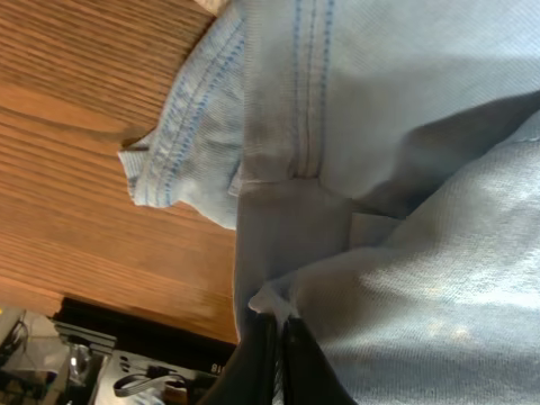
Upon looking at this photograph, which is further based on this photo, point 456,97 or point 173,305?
point 173,305

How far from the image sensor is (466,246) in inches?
4.50

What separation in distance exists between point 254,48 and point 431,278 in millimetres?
92

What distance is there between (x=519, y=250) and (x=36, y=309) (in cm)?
37.4

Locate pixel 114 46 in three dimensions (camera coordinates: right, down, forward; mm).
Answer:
(-53, -53, 125)

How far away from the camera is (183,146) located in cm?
13.5

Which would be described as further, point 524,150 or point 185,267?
point 185,267

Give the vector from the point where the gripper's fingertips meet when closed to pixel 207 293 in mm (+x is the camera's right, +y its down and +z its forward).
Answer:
(-44, 27, 153)

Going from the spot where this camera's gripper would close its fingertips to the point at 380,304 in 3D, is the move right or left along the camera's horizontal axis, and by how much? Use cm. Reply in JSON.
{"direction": "right", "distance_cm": 3.4}

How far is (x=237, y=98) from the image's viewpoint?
0.125 m

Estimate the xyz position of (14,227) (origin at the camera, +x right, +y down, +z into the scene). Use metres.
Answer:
(-0.159, 0.016, 0.230)

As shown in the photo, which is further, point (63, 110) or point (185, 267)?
point (185, 267)

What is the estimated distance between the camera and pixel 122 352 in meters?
0.295

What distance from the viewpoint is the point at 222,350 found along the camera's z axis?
309 mm

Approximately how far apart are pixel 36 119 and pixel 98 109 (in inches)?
1.28

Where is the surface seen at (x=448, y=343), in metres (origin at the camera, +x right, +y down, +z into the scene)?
(0.060, 0.047, 0.119)

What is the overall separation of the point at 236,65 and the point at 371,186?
0.066 metres

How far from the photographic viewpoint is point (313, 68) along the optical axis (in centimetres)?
11.5

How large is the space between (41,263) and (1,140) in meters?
0.122

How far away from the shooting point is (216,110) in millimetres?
127

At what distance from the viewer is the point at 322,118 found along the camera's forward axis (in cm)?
12.5

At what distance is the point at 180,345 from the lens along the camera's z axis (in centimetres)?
29.1

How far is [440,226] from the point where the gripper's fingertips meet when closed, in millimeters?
63

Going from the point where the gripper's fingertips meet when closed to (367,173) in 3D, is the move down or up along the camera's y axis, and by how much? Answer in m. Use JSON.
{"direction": "up", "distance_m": 0.045}

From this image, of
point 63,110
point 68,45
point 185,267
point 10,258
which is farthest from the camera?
point 10,258

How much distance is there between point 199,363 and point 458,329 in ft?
0.724

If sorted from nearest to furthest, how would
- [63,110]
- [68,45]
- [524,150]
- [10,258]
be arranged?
[524,150], [68,45], [63,110], [10,258]
